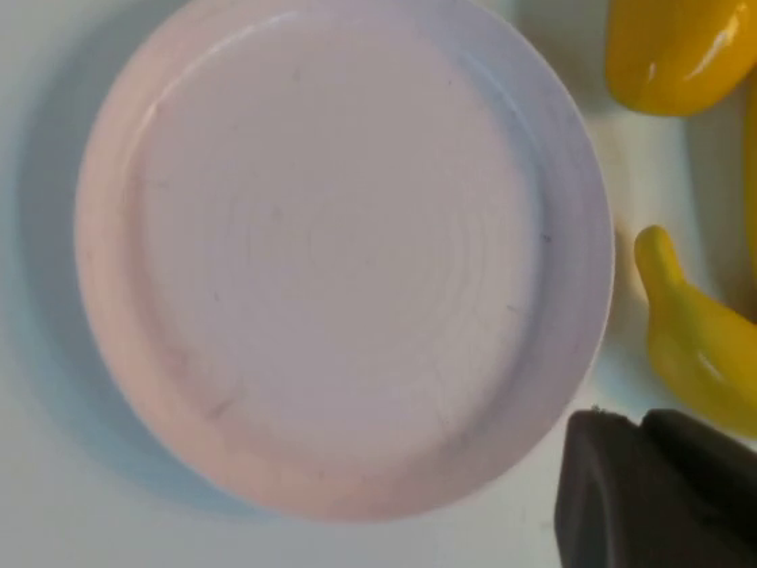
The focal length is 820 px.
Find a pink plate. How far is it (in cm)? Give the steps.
Location: (344, 231)
Endpoints: (76, 242), (611, 242)
Size in the image = 611 − 76 = 535 px
Actual size ≈ 20.2 cm
Depth = focal length × actual size / size in the image = 820 × 20.2 / 535 = 31.0 cm
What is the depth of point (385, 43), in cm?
31.2
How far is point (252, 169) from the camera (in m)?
0.296
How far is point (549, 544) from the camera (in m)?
0.303
